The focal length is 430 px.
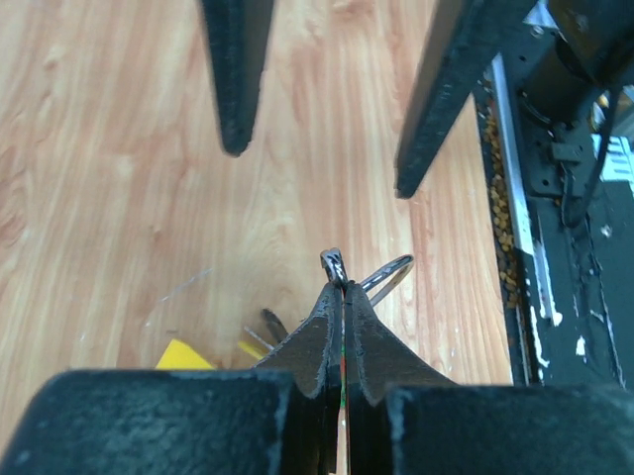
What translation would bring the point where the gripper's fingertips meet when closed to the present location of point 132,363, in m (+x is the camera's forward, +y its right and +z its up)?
(0.138, -0.130, -0.064)

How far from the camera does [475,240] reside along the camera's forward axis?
0.338 meters

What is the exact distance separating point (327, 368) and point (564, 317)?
1.016ft

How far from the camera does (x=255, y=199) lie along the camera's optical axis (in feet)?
1.107

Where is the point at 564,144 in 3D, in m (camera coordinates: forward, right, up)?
(0.367, 0.221, 0.083)

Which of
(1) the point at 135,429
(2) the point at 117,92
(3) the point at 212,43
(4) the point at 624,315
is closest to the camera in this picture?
(1) the point at 135,429

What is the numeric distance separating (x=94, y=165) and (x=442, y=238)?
0.902 feet

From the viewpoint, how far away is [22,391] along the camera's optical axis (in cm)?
27.6

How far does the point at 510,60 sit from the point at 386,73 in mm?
127

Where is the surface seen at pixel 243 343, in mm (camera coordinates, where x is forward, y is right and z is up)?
(295, -50, -73)

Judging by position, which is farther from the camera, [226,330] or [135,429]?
[226,330]

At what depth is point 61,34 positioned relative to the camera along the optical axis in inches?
15.11

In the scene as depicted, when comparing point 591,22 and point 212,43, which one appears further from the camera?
point 591,22

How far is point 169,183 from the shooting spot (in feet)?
1.106

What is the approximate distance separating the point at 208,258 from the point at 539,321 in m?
0.255

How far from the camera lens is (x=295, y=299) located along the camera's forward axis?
12.19 inches

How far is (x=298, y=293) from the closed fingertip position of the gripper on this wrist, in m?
0.166

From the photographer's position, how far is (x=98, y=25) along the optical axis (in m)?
0.390

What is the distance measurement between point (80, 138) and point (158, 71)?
0.086 m

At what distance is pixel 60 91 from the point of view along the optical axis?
1.186 ft

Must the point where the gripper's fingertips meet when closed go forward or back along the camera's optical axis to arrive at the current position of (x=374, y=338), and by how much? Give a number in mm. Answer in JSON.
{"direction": "back", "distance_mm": 55}

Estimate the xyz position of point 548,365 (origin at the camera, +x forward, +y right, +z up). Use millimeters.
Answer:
(305, 172, -96)

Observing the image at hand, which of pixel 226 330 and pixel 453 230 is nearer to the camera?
pixel 226 330

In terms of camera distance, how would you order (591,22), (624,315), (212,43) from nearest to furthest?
(212,43) → (591,22) → (624,315)

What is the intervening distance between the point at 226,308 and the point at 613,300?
0.988ft

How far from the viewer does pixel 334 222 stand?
335 millimetres

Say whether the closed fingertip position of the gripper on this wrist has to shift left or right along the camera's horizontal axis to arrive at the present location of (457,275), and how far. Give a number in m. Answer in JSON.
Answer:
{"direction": "right", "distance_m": 0.099}
